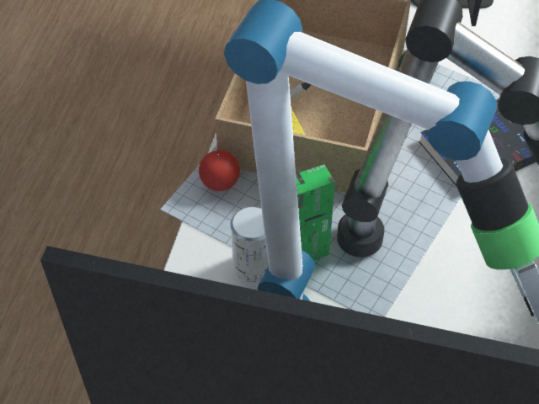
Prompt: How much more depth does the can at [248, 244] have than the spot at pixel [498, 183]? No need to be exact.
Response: 1 ft.

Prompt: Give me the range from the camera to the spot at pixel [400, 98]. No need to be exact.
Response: 3 ft.

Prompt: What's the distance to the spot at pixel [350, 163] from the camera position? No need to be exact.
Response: 5 ft.

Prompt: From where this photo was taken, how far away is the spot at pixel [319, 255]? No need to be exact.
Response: 5 ft.

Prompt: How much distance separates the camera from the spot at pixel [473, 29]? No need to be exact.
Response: 6 ft.

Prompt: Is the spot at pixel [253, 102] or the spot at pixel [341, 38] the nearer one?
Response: The spot at pixel [253, 102].

